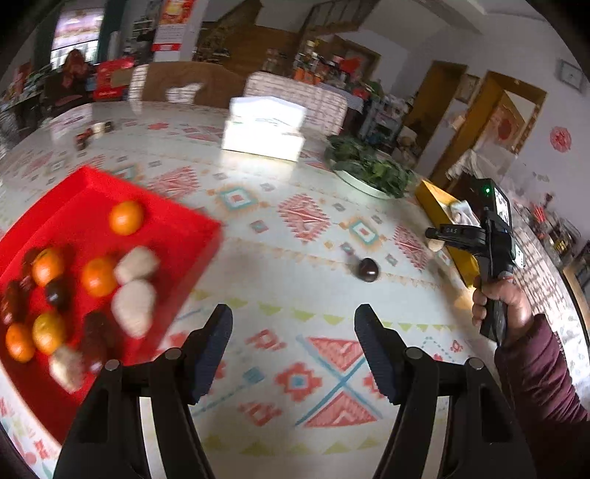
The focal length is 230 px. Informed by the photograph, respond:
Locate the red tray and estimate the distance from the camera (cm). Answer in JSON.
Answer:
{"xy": [177, 236], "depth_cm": 20.7}

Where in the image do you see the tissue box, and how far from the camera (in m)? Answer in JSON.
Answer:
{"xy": [264, 126], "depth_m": 0.345}

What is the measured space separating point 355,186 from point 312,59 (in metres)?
2.67

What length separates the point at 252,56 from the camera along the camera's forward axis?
8.224 feet

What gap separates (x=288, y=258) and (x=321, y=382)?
0.13m

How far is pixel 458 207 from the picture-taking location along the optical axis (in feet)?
1.63

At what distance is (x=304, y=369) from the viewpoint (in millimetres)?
163

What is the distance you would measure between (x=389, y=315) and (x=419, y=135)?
12.043ft

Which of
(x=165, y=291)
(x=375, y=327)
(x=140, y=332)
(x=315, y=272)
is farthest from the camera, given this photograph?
(x=315, y=272)

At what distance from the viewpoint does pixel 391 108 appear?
9.964 feet

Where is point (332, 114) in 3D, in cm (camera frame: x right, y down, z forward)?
(15.3, -54.2, 79.3)

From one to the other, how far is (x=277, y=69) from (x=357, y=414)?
11.717ft

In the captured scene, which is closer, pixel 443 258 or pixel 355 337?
pixel 355 337

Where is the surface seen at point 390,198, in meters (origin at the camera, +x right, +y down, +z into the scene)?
(0.192, -0.101, 0.418)

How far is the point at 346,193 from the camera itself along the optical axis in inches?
15.00

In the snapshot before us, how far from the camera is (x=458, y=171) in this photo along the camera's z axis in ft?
4.71

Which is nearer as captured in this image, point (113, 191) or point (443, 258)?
point (113, 191)

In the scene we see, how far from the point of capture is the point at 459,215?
0.48m

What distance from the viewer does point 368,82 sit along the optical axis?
3.52 m
